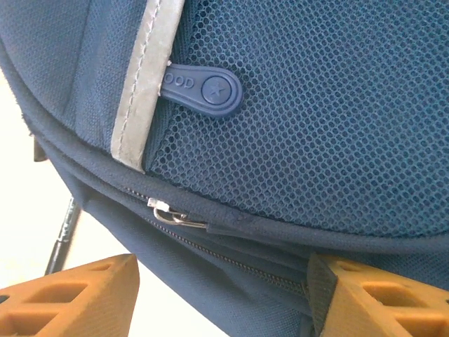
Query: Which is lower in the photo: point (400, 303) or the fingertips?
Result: In the photo, point (400, 303) appears lower than the fingertips.
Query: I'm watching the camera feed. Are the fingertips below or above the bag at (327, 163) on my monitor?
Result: In the shot, the fingertips are below the bag at (327, 163).
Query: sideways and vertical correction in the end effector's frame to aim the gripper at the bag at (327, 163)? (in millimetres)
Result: The alignment correction needed for the bag at (327, 163) in the end effector's frame is 31 mm to the right and 36 mm up.
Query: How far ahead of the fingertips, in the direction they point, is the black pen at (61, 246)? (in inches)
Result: 4.5 in from the fingertips.
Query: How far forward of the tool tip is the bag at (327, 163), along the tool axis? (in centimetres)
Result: Estimated 0.7 cm.
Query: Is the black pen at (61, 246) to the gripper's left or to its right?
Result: Going by the photo, left.
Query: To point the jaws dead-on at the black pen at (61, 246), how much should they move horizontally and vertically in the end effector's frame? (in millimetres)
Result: Move the gripper 144 mm to the left and 98 mm down.
